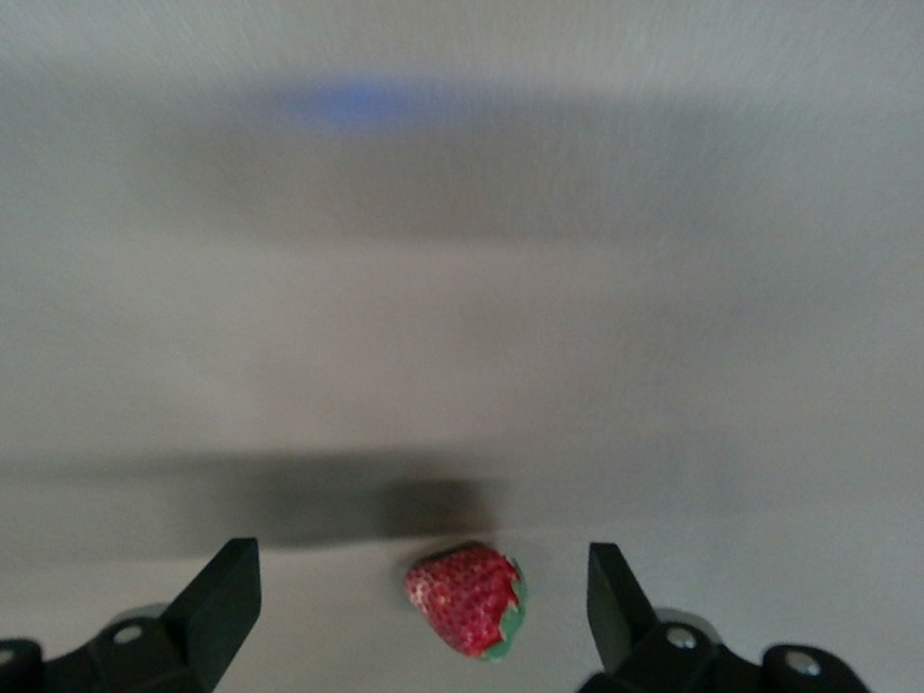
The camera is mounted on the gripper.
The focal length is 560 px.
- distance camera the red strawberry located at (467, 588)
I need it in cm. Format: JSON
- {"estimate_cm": 16}
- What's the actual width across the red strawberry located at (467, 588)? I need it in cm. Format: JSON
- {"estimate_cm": 4}
